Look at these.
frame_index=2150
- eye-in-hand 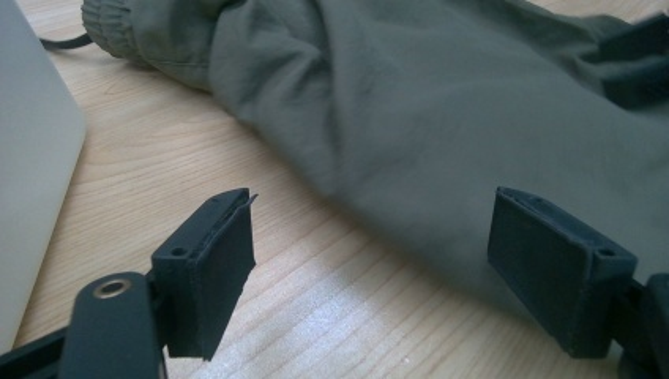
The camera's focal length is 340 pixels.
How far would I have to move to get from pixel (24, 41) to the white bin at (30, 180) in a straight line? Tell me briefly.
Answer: Around 56 millimetres.
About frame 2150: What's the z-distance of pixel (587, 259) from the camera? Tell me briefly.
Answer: 67 millimetres or so.
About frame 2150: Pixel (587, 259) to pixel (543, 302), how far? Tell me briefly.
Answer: Just about 17 millimetres.
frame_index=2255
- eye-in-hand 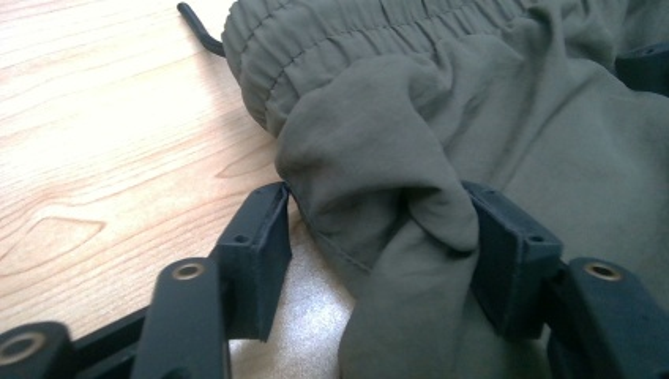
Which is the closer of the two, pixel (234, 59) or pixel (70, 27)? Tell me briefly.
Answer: Pretty sure it's pixel (234, 59).
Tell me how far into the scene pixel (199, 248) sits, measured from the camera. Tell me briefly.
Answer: About 106 millimetres from the camera.
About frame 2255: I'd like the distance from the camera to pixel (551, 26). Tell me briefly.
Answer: 150 millimetres from the camera.
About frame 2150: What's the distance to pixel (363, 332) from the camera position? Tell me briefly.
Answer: Roughly 136 millimetres from the viewpoint.
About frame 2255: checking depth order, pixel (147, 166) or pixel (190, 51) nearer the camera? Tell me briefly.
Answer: Pixel (147, 166).
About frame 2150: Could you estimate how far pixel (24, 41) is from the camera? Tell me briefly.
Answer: About 138 millimetres from the camera.
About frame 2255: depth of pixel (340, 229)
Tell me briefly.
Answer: It's 89 millimetres away.
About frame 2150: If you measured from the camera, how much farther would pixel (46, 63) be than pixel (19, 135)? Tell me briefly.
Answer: Roughly 20 millimetres.
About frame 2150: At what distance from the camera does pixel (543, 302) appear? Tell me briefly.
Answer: It's 79 millimetres away.
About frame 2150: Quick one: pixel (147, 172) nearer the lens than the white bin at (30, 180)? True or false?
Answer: false
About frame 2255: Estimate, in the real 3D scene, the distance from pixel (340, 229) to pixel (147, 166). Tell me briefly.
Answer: Close to 76 millimetres.
